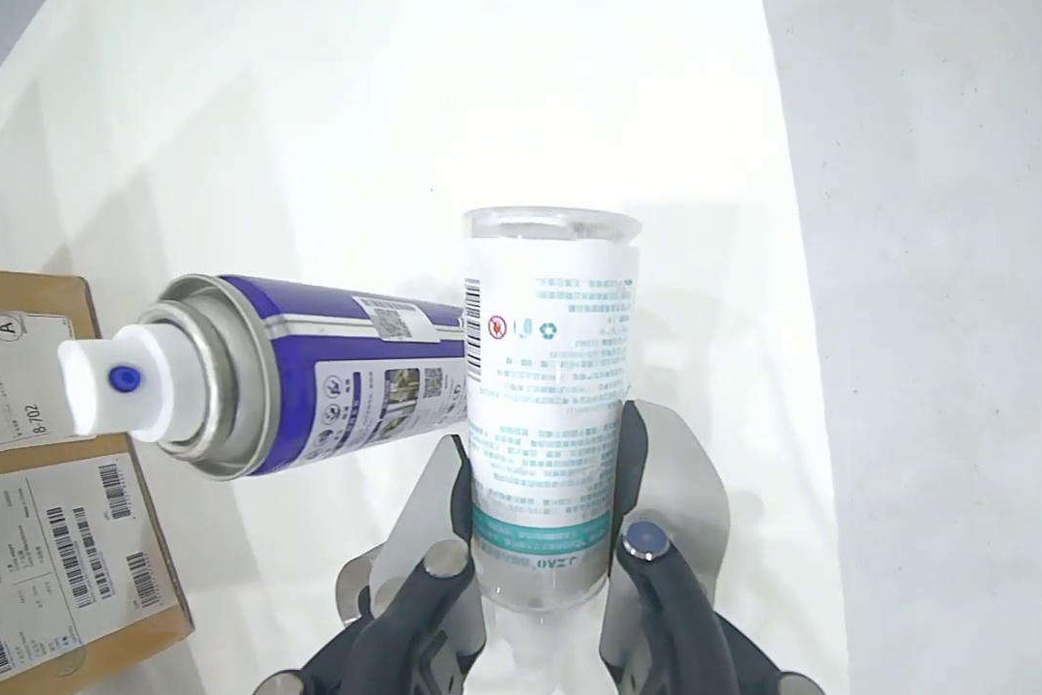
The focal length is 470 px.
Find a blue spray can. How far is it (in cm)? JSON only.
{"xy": [238, 374], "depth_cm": 8.8}
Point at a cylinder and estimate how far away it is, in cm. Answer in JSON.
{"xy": [551, 278], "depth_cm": 8.5}
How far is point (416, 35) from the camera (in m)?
0.162
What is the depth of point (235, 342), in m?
0.088
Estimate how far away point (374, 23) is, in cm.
16.7
